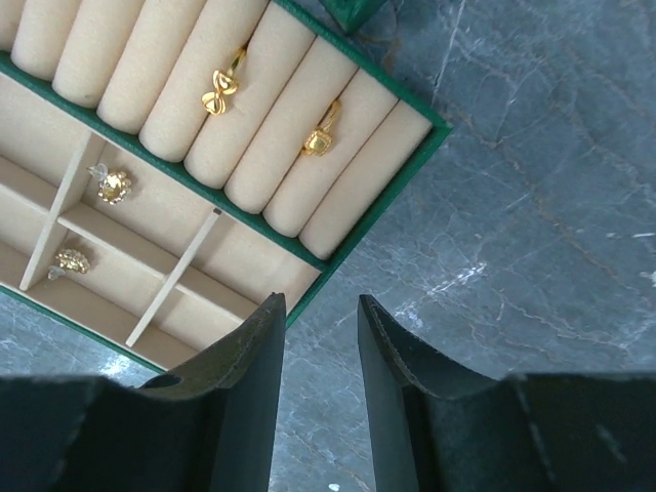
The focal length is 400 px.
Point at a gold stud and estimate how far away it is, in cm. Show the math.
Location: (227, 84)
Endpoints: (210, 113), (241, 48)
Size in the image = √((241 - 210)² + (113 - 48)²) = 72 px
Actual size ≈ 2.2 cm
Distance = focal length × actual size / size in the image = 400 × 2.2 / 72 = 12.2 cm
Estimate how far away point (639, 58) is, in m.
0.136
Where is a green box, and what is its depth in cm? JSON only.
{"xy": [124, 140], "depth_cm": 13.4}
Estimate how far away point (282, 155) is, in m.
0.136
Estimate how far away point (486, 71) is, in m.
0.140
